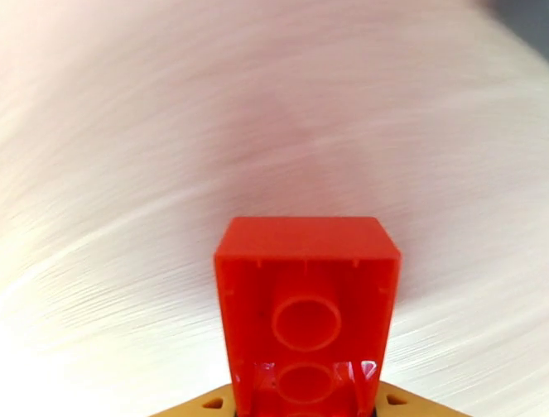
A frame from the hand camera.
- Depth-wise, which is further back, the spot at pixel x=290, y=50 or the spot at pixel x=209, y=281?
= spot at pixel x=209, y=281
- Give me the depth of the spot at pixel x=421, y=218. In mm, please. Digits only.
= 94
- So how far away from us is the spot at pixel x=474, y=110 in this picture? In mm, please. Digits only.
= 84
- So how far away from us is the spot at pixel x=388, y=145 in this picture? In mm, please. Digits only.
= 90
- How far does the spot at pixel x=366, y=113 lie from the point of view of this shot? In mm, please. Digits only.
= 89
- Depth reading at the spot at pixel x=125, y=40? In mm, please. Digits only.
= 90
